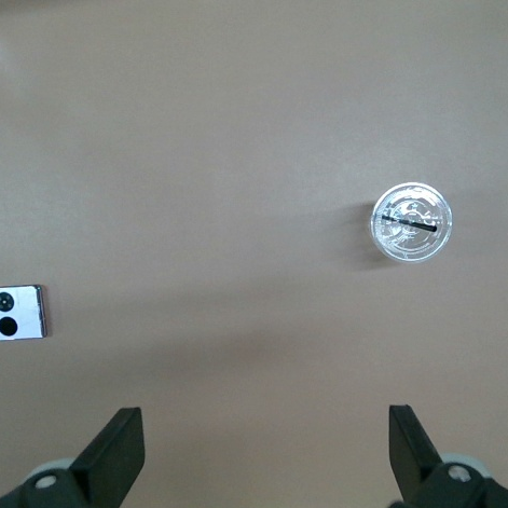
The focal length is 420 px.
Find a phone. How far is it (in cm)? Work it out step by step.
Position in the image: (17, 312)
Edges: (15, 286), (21, 338)
Size in pixels = √((21 − 15)² + (338 − 286)²) = 52 px
True size ≈ 8.5 cm
Depth = focal length × true size / size in pixels = 420 × 8.5 / 52 = 68.7 cm
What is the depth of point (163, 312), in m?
0.67
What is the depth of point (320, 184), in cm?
63.9
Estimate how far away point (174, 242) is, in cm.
65.6
